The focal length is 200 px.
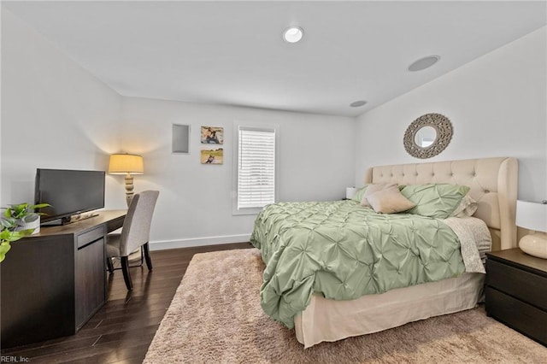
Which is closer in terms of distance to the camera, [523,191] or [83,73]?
[523,191]

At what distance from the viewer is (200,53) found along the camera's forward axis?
2.14 meters

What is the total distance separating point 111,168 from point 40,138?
3.32 ft

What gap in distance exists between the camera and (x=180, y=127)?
137 inches

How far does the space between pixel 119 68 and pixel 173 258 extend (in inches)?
101

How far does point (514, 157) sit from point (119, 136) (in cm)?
493

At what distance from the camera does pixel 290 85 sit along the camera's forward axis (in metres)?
2.86

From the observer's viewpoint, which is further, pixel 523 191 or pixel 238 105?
pixel 238 105

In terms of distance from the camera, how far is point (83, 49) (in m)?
2.07

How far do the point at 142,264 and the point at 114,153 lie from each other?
5.64 feet

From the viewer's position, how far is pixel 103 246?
1957mm

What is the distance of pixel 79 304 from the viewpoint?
62.9 inches

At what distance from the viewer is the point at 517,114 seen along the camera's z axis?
196 centimetres

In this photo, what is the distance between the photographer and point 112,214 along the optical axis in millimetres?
2396

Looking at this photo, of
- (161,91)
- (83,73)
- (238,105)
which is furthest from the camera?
(238,105)

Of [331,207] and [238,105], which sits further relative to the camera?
[238,105]

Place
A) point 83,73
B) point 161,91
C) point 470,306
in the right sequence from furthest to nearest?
point 161,91 > point 83,73 > point 470,306

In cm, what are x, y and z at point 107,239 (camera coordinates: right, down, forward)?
(-179, 62, 220)

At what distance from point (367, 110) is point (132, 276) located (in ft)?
14.9

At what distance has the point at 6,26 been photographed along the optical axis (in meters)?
1.59

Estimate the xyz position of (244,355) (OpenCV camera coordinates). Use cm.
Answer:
(-19, 114, 134)

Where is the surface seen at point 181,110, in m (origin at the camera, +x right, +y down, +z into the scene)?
(-1.55, -1.20, 3.45)

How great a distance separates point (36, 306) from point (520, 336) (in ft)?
11.5
